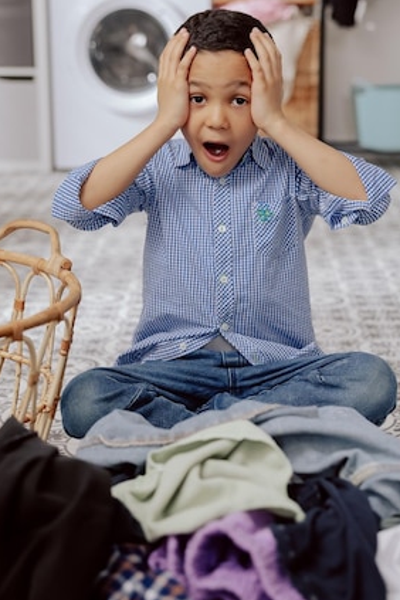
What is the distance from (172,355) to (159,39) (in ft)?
9.02

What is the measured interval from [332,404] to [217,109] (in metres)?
0.36

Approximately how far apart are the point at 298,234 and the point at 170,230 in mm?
159

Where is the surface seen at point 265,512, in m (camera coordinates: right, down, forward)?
(0.06, 0.18, 0.87)

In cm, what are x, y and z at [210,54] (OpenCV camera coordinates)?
(1, -28, 117)

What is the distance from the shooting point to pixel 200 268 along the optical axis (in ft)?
4.10

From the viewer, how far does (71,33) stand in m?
3.79

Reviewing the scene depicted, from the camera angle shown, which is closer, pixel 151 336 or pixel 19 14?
pixel 151 336

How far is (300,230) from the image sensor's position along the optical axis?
4.22ft

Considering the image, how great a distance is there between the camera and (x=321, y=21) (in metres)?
3.82

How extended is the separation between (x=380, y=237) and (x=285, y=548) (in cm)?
207

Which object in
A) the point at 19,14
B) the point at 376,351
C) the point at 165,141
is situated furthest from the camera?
the point at 19,14

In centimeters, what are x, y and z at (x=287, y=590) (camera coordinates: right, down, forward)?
(7, 22, 79)

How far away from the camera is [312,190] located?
4.15ft

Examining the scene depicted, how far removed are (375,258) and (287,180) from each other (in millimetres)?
1352

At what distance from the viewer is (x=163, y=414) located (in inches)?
46.7

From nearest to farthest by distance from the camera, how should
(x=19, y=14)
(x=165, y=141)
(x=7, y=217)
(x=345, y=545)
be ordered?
1. (x=345, y=545)
2. (x=165, y=141)
3. (x=7, y=217)
4. (x=19, y=14)

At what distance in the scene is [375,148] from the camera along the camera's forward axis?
402cm

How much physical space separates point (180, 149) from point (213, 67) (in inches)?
5.3

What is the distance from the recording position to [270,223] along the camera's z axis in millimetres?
1251

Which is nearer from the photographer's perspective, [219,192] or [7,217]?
[219,192]

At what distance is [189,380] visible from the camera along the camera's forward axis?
122cm

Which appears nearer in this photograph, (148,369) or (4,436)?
(4,436)
